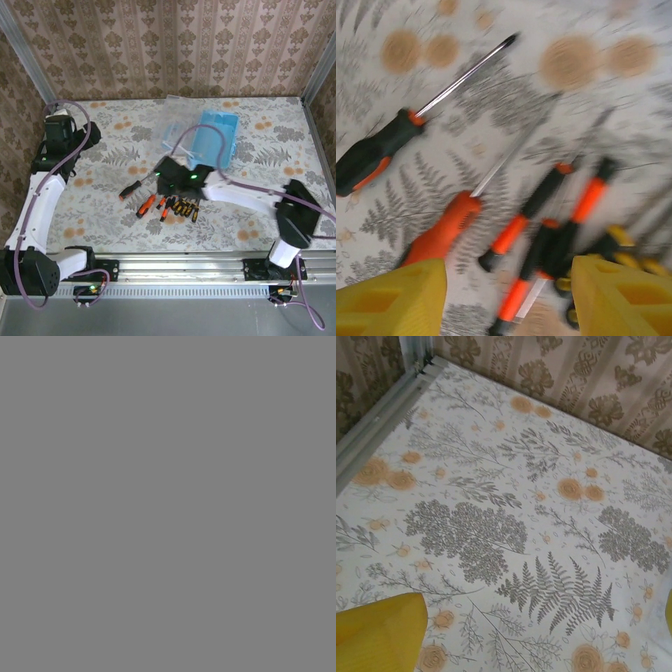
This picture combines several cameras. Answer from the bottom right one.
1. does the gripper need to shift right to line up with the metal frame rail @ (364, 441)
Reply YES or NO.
NO
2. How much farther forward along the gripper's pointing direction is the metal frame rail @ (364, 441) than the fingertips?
approximately 0.307 meters
